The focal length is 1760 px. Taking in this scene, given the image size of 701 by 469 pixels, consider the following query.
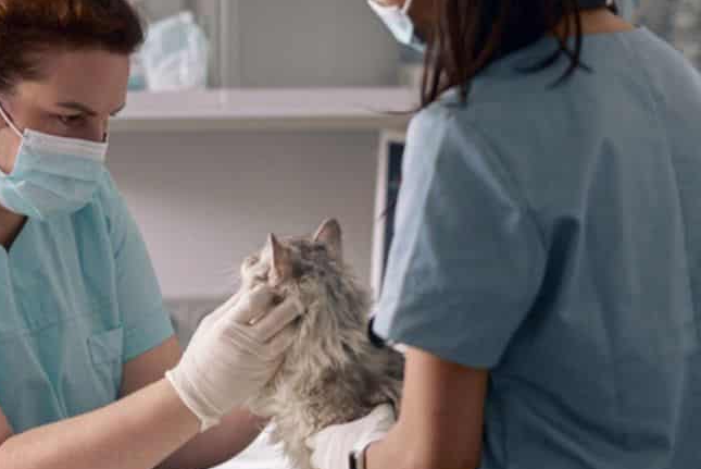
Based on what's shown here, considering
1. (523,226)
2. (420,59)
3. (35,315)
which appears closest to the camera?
(523,226)

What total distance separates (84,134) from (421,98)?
583 mm

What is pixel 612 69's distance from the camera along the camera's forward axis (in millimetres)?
1292

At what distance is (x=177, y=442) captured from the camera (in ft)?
5.31

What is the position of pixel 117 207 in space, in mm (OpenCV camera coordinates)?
(-253, -30, 1905)

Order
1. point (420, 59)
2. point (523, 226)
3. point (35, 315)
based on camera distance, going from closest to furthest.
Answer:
point (523, 226)
point (35, 315)
point (420, 59)

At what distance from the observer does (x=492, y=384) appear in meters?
1.31

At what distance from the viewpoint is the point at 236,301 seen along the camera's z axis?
158cm

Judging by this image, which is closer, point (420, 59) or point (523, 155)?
point (523, 155)

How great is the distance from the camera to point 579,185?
125cm

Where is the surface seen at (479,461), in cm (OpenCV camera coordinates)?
(9, 17, 132)

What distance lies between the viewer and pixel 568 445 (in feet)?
4.23

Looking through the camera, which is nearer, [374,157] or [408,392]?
[408,392]

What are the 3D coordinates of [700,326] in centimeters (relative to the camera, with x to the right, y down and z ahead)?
(26, 7, 132)

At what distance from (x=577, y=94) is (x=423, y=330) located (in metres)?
0.20

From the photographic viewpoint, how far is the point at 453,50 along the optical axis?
1.26m

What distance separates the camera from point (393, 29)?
1.41 metres

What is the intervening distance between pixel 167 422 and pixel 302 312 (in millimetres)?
161

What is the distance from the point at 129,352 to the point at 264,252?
33 cm

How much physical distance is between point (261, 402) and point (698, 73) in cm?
51

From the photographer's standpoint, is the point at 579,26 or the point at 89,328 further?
the point at 89,328

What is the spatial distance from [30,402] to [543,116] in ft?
2.37

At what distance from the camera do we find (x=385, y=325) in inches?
50.5
